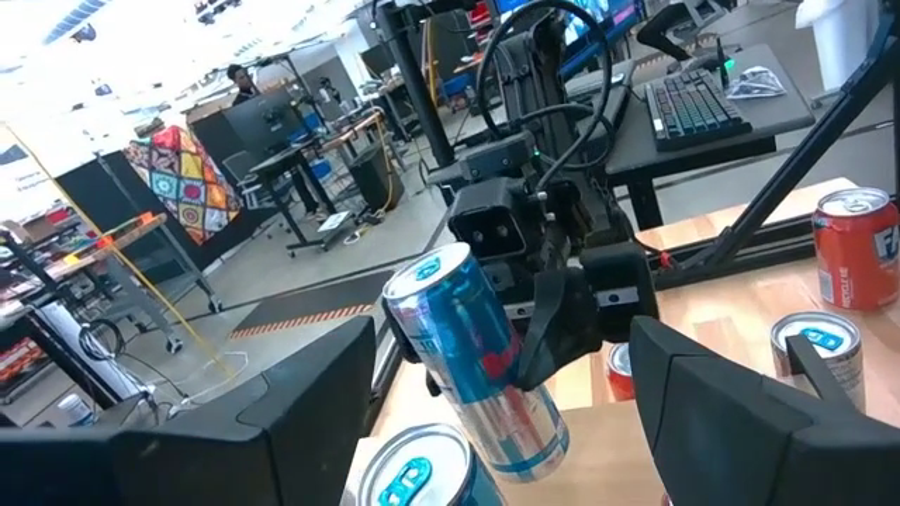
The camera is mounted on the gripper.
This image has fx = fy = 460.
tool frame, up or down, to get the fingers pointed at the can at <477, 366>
down
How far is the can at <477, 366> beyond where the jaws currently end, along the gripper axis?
0.095 metres
